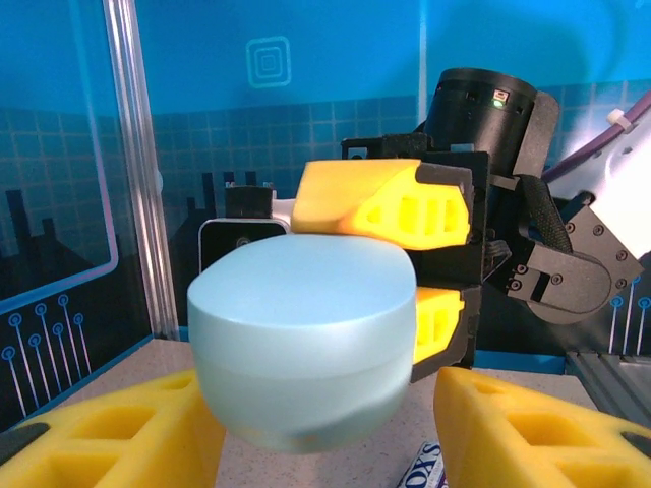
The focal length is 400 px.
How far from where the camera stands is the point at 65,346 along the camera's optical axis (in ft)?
1.974

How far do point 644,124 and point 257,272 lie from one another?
0.878ft

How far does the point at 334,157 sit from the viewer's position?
65.2 cm

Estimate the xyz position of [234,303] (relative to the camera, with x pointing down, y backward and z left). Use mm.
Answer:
(10, -66, 15)

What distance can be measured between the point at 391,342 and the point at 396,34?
62.2 centimetres

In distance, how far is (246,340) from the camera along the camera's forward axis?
0.200 ft

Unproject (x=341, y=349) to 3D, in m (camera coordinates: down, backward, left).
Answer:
(0.016, -0.061, -0.002)

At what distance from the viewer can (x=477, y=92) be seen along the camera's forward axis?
211 millimetres

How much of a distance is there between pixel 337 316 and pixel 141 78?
77.4 cm

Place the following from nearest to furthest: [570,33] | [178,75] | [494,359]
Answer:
1. [570,33]
2. [494,359]
3. [178,75]

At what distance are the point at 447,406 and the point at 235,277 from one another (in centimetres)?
5.1

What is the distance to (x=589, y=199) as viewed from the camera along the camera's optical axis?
22.6 cm

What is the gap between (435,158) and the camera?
138 millimetres

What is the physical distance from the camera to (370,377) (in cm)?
6.4

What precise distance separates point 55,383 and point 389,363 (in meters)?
0.690

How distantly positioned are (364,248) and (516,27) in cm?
60.5

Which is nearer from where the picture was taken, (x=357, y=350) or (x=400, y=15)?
(x=357, y=350)

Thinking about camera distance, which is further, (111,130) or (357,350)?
(111,130)

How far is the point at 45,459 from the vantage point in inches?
2.13

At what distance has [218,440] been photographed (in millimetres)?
84

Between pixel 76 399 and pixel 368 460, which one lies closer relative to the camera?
pixel 368 460

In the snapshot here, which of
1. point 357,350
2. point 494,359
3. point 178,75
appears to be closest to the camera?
point 357,350

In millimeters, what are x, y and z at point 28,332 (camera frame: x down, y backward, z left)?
(125, -547, 414)
